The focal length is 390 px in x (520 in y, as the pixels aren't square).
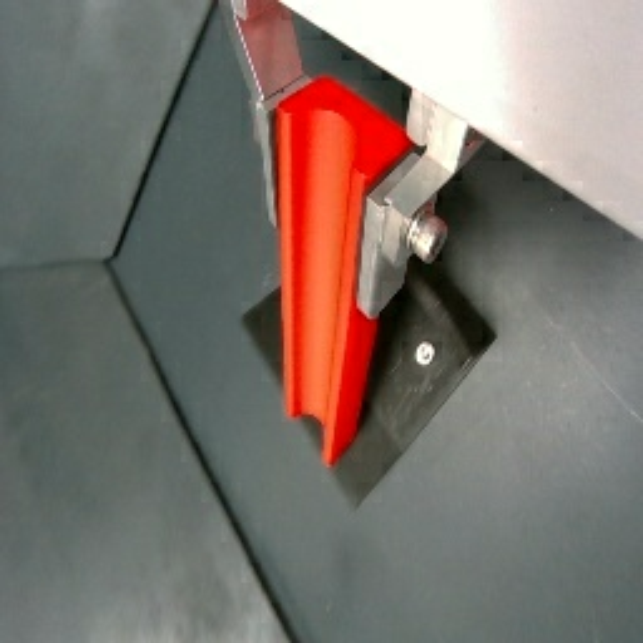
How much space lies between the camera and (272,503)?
0.309 meters

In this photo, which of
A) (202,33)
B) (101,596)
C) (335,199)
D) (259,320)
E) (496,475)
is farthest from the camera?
(202,33)

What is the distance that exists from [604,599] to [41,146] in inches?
18.82

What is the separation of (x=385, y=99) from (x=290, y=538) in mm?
246

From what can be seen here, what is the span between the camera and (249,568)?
1.018ft

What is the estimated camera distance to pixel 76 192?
369 mm

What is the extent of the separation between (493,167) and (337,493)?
187mm

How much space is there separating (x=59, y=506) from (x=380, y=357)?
0.283m

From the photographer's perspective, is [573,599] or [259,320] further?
[259,320]

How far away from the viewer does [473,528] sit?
0.753 ft

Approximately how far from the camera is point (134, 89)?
1.093ft

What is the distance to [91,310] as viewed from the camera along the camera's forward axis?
1.277 feet

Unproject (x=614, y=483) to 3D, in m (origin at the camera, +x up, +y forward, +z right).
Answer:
(-0.061, 0.193, 0.149)

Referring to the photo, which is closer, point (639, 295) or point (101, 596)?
point (639, 295)

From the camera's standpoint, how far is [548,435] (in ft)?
0.680

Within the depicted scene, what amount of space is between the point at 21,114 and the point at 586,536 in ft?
1.555

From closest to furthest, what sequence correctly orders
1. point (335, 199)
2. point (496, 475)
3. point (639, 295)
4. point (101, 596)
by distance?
point (335, 199) → point (639, 295) → point (496, 475) → point (101, 596)

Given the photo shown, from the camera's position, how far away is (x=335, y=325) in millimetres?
181

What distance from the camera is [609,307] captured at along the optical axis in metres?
0.191

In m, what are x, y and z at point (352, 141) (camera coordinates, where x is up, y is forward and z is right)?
(0.043, 0.126, 0.012)

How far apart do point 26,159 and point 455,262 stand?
37.8 centimetres

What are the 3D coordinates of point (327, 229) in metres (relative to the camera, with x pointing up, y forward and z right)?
(0.027, 0.154, 0.005)
